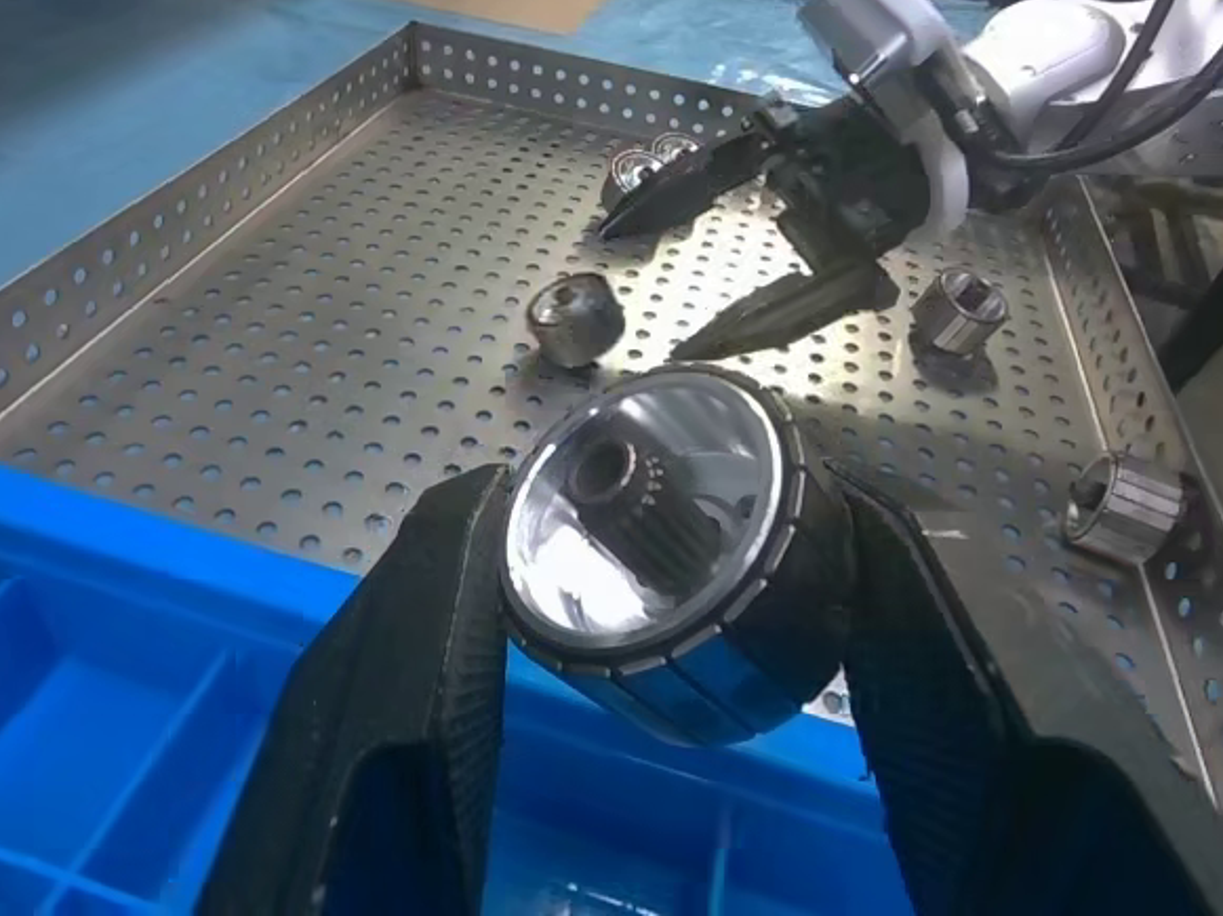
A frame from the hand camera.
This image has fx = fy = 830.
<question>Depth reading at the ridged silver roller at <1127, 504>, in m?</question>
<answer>0.272 metres</answer>
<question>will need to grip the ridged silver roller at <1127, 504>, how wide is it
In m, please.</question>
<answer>0.038 metres</answer>
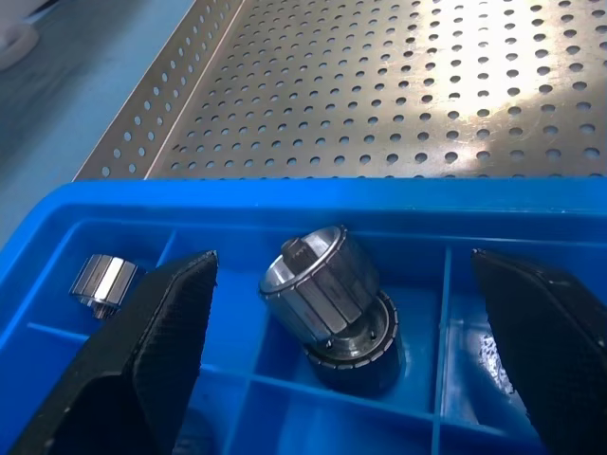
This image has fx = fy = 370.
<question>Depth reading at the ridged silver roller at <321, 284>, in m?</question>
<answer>0.111 metres</answer>
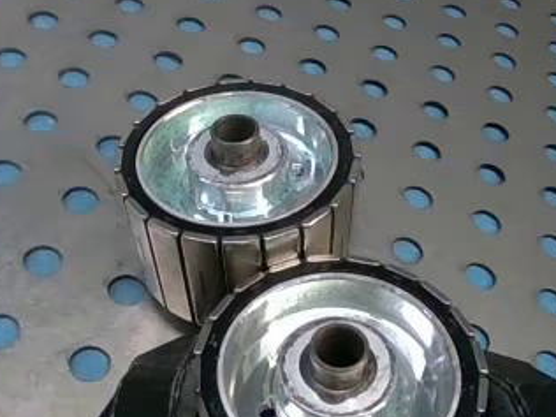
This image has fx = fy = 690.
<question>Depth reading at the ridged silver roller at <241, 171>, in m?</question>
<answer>0.108 metres</answer>
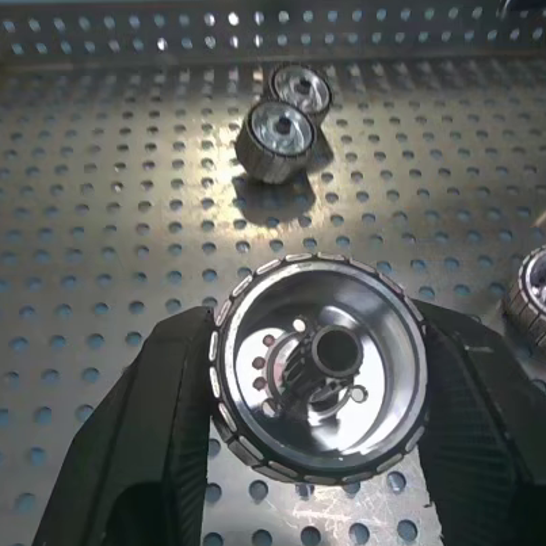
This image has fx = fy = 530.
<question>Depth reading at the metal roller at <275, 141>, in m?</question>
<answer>0.242 metres</answer>
